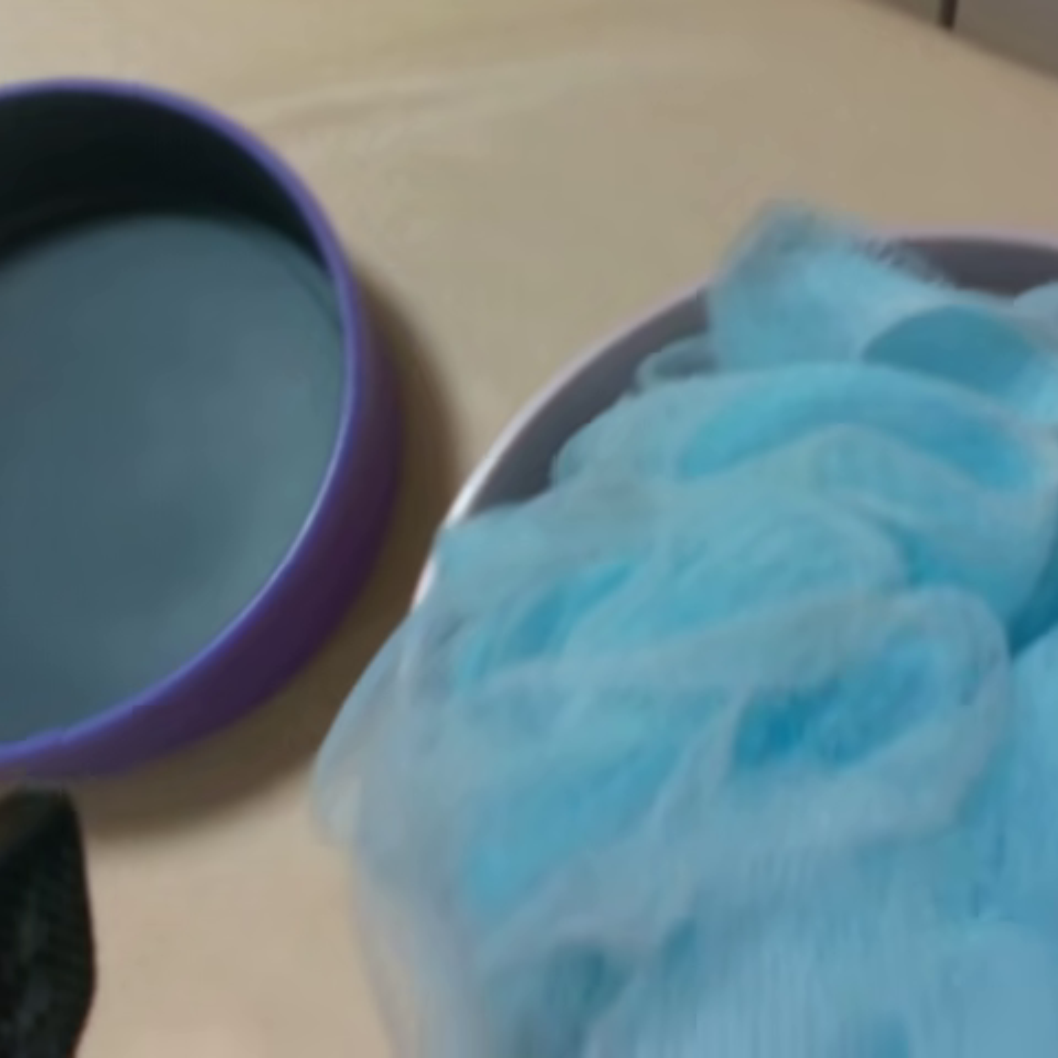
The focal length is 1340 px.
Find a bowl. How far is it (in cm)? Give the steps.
Location: (126, 424)
Edges: (124, 84), (124, 765)
Span in the image = 765 - 84 = 681 px
Real span ≈ 13.8 cm
Distance from the camera = focal length · real span / span in the image = 1340 · 13.8 / 681 = 27.2 cm
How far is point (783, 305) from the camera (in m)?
0.20
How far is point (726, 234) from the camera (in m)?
0.29
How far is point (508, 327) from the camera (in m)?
0.29
